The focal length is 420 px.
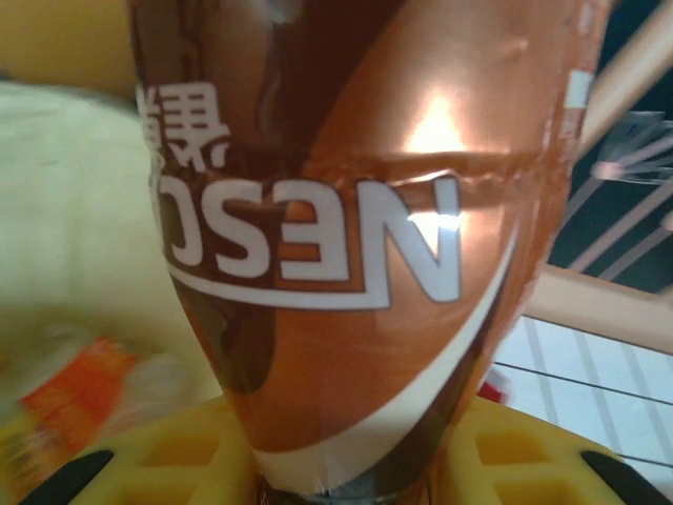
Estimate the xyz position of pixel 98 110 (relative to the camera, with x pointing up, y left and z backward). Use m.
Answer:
(0.086, 0.141, -0.247)

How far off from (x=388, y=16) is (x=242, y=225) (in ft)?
0.096

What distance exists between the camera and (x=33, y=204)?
0.928ft

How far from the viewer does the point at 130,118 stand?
0.816 ft

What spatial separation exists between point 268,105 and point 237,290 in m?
0.024

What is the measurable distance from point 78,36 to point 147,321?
0.912 feet

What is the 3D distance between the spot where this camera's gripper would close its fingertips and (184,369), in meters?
0.319

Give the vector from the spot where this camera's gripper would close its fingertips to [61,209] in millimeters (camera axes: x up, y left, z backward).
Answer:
(66, 196, -200)

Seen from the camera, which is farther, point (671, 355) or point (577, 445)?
point (671, 355)

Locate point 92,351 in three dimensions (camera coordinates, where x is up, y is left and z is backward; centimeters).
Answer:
(-8.5, 21.3, -36.2)

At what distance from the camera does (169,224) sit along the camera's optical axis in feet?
0.191

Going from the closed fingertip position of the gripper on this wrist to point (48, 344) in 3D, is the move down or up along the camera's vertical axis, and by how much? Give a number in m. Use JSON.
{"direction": "down", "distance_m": 0.048}

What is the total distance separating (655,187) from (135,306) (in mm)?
582

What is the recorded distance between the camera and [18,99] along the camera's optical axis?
236mm

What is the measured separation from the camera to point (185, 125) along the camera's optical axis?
5.1 centimetres

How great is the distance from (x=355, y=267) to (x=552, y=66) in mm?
35

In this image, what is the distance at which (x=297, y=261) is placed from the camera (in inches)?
2.09

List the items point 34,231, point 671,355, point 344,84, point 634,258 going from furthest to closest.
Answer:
point 671,355 > point 634,258 > point 34,231 > point 344,84

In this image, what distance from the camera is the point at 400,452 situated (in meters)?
0.060

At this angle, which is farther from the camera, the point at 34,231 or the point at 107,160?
the point at 34,231

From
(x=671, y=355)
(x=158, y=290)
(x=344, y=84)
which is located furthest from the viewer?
(x=671, y=355)

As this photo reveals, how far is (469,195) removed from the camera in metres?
0.051

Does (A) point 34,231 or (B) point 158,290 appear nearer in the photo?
(A) point 34,231

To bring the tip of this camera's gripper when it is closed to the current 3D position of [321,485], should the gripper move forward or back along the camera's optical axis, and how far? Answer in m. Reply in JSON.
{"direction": "back", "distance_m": 0.033}

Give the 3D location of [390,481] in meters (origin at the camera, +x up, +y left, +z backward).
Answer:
(-0.034, -0.008, -0.061)

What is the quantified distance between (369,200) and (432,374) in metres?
0.026

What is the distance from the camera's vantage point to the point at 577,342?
68.9cm
